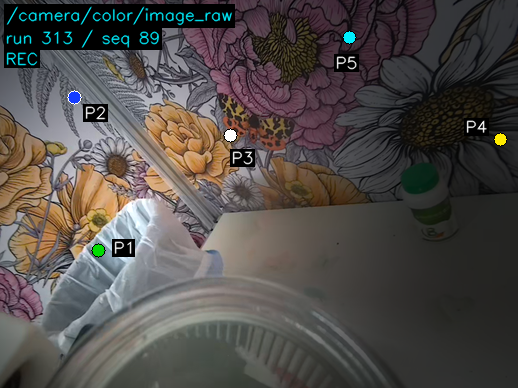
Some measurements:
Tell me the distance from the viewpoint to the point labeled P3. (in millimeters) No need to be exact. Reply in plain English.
Close to 617 millimeters.
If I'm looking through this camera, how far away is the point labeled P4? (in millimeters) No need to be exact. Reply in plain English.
411 millimeters, roughly.
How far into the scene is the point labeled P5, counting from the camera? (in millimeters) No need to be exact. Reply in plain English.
399 millimeters from the camera.
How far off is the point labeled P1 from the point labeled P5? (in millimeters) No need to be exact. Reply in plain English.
They're about 493 millimeters apart.
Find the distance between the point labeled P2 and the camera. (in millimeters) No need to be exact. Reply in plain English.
The point labeled P2 sits about 664 millimeters away.
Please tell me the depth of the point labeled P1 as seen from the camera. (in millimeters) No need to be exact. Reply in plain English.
Roughly 486 millimeters from the viewpoint.
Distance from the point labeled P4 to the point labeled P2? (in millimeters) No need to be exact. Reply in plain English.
It's about 793 millimeters.
